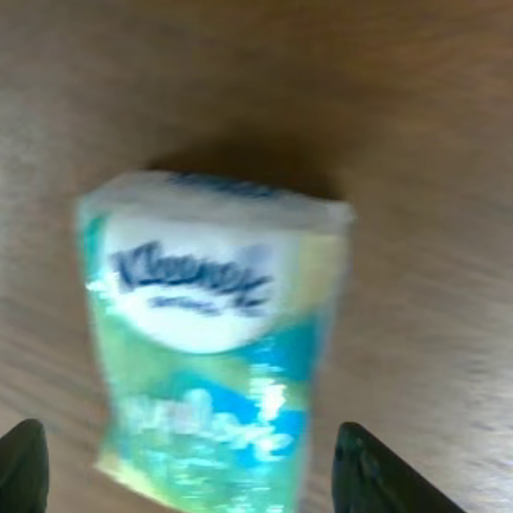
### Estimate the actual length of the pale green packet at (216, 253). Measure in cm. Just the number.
7.4

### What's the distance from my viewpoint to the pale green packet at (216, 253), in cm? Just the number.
9.5

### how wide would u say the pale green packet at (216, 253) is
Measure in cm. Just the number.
4.6

